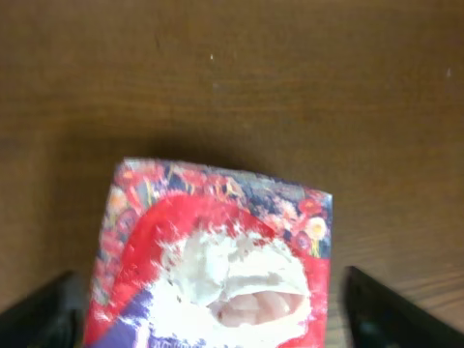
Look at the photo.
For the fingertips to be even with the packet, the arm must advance 4.3 cm.
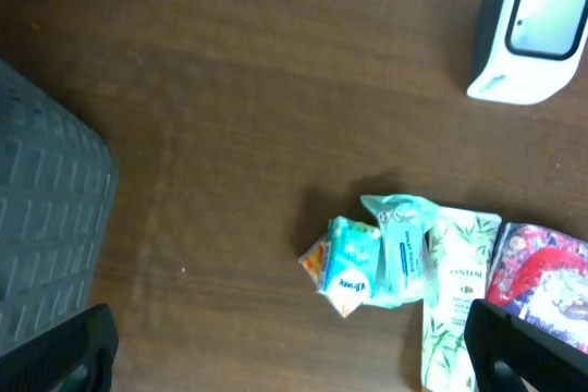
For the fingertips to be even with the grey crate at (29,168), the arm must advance 14.1 cm.
